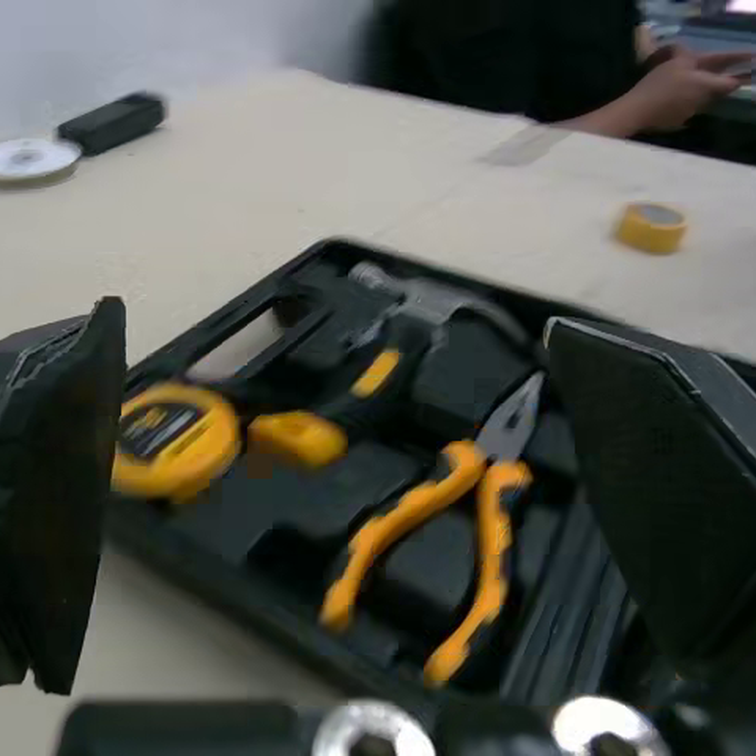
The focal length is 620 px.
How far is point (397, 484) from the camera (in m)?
0.235
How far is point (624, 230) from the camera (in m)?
0.489
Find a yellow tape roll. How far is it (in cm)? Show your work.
Pixel: (649, 227)
Opposite edges: (622, 216), (681, 238)
Size in the image = √((681 - 622)² + (238 - 216)²) = 63 px
True size ≈ 4.6 cm
Depth = focal length × true size / size in the image = 620 × 4.6 / 63 = 45.3 cm
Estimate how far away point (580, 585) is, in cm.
20.2
